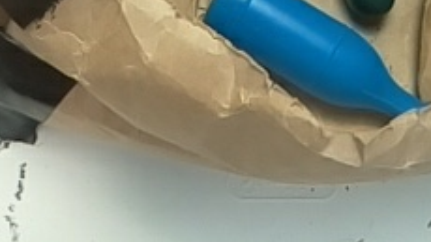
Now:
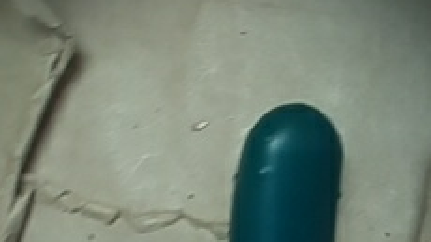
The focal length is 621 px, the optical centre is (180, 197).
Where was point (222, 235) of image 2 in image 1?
out of view
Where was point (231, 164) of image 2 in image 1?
out of view
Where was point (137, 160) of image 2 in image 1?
out of view
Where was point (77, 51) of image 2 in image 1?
out of view
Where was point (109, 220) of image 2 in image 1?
out of view
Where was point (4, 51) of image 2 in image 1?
out of view
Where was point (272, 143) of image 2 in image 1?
out of view
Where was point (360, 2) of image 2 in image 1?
out of view
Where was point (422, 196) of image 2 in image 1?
out of view
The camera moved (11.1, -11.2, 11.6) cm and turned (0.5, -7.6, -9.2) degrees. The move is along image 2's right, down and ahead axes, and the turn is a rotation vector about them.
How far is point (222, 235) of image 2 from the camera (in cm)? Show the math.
Same point in image 1: out of view, so can't triangulate
Depth ≈ 15.9 cm
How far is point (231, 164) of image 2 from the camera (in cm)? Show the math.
Same point in image 1: out of view, so can't triangulate
Depth ≈ 15.9 cm
